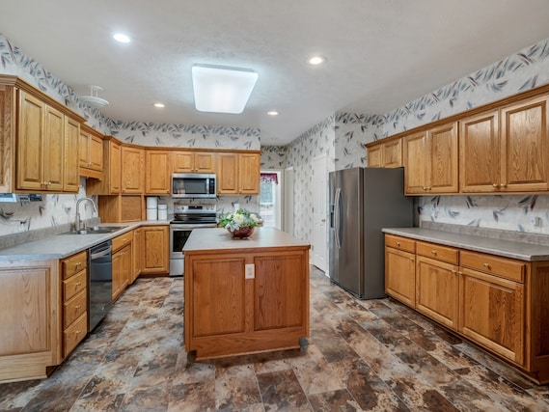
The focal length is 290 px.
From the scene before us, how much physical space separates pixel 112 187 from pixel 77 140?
1466mm

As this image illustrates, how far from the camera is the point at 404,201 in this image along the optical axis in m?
3.88

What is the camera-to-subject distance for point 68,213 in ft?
11.7

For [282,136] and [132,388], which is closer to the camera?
[132,388]

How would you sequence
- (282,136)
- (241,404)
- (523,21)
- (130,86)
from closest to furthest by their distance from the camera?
(241,404) < (523,21) < (130,86) < (282,136)

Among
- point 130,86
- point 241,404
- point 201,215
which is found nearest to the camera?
point 241,404

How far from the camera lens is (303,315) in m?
2.57

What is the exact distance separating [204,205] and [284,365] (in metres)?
3.64

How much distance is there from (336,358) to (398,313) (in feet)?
4.32

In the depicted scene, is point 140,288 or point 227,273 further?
point 140,288

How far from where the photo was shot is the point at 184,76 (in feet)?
10.8

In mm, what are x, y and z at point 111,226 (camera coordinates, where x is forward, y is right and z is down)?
(4259, -2373, 295)

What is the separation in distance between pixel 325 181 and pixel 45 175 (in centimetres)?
371

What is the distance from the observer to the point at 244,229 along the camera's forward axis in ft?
9.22

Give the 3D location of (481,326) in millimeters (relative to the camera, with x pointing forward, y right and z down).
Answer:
(2407, 1726, 1003)

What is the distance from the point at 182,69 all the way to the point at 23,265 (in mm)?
2282

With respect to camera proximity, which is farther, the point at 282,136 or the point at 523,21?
the point at 282,136

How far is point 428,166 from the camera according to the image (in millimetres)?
3372

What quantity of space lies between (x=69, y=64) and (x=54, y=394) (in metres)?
2.95

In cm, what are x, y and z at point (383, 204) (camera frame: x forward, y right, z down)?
(381, 143, -3)

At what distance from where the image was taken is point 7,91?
6.87 ft

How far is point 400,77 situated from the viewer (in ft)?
10.7

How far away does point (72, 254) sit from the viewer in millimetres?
2346
